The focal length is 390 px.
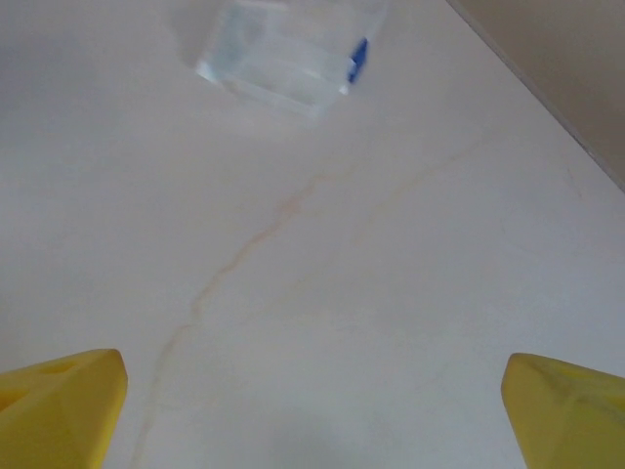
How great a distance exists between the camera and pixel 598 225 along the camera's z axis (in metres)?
0.231

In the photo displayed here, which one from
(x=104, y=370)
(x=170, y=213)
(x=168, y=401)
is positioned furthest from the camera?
(x=170, y=213)

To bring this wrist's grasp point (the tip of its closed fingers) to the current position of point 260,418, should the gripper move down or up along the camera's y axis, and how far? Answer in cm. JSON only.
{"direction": "down", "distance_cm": 5.1}

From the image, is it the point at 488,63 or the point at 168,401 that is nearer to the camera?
the point at 168,401

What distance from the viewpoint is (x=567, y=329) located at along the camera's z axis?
0.659 feet

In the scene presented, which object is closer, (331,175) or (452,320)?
(452,320)

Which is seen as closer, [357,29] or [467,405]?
[467,405]

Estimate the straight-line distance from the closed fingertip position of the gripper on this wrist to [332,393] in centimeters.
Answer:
9.9

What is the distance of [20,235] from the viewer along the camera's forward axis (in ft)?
0.707

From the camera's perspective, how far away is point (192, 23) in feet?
1.037

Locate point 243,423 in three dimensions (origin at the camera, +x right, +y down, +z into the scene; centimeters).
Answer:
(-3.1, 8.7, 17.5)

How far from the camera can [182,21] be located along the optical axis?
0.318 metres

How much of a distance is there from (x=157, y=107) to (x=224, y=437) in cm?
21.3

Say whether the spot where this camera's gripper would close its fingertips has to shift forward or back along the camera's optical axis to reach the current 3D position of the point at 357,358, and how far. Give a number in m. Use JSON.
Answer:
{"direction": "forward", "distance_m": 0.097}

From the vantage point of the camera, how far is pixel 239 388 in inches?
7.17

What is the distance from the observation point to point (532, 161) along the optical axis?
0.253 m

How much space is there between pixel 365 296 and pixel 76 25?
313 mm

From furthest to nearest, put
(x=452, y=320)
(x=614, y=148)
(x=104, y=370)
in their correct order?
(x=614, y=148), (x=452, y=320), (x=104, y=370)

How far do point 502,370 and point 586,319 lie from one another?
5.9 cm

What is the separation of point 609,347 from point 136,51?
0.367m

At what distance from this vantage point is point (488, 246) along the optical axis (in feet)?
0.729

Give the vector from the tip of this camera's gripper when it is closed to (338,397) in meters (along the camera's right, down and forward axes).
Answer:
(0.012, 0.044, 0.088)

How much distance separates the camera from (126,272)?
20.7cm

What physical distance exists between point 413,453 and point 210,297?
12.3cm

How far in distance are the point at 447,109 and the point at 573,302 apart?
14.9 centimetres

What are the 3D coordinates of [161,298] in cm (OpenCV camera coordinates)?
(-7.8, 3.4, 20.1)

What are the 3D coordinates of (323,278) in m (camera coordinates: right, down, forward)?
(0.007, 0.024, 0.209)
